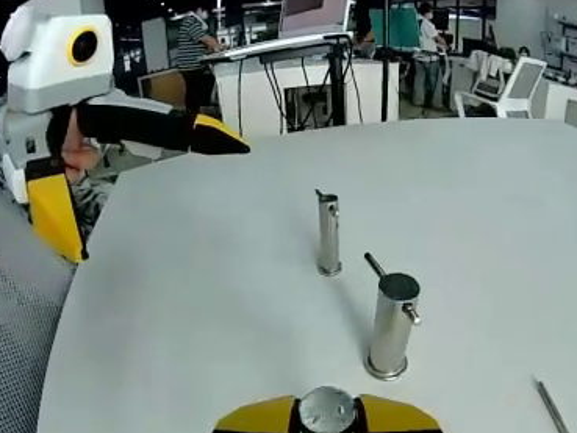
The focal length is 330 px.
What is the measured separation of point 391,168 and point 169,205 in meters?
0.29

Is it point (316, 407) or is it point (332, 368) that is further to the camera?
point (332, 368)

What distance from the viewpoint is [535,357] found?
0.15 meters

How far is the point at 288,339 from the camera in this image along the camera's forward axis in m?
0.20

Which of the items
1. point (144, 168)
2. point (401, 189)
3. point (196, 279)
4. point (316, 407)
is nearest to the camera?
point (316, 407)

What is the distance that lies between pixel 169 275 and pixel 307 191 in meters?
0.18

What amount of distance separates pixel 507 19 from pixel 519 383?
6.79m

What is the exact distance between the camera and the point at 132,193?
43.5cm

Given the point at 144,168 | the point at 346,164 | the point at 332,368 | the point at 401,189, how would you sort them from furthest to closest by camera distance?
the point at 144,168 > the point at 346,164 > the point at 401,189 > the point at 332,368

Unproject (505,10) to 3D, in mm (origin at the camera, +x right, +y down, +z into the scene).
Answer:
(3832, -3964, 4205)

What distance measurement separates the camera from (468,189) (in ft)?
1.17

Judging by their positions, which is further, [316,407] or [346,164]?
[346,164]

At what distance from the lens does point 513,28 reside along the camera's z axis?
427.7cm

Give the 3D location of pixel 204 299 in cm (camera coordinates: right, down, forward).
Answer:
(-6.4, 6.1, 23.9)

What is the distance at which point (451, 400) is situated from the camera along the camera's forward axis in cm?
14.6

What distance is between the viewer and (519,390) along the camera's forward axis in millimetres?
139

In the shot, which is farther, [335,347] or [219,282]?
[219,282]

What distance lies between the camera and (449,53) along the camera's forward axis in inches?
151.47

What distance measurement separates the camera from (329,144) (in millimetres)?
515

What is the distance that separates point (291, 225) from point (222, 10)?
5354 mm

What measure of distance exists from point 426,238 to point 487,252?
2.30 inches

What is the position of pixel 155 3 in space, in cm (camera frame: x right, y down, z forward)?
(-214.8, -344.5, 418.0)

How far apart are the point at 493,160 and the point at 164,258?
1.564ft
